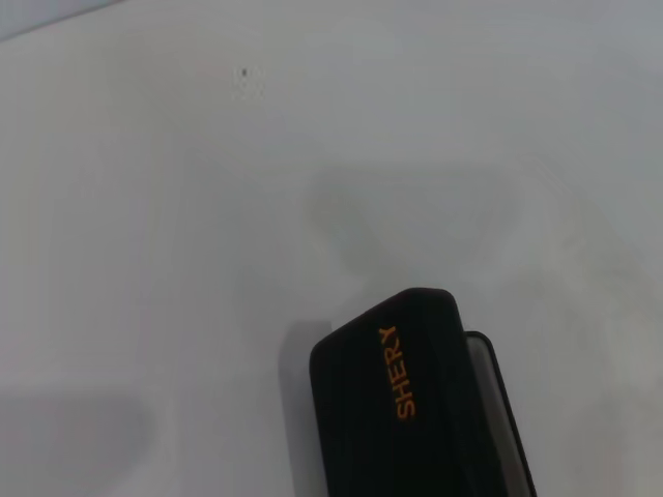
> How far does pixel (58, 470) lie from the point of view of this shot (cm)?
approx. 26.7 cm
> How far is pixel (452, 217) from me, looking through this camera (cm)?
approx. 34.1 cm
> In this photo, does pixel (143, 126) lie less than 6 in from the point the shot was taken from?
no
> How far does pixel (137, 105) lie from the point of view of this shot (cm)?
approx. 34.4 cm
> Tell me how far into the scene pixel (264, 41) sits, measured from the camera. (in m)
approx. 0.372 m
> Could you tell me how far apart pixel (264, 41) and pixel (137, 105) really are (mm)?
approx. 84 mm
